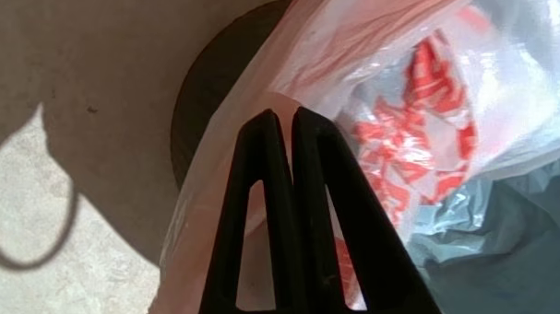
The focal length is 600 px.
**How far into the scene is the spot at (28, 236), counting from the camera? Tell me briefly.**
The camera is separated from the spot at (28, 236) by 38.3 centimetres.

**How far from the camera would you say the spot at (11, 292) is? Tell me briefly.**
The depth of the spot at (11, 292) is 38.7 centimetres.

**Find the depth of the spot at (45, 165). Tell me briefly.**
The distance from the camera to the spot at (45, 165) is 37.7 centimetres.

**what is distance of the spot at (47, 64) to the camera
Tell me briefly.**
The estimated depth of the spot at (47, 64) from the camera is 36.4 centimetres.

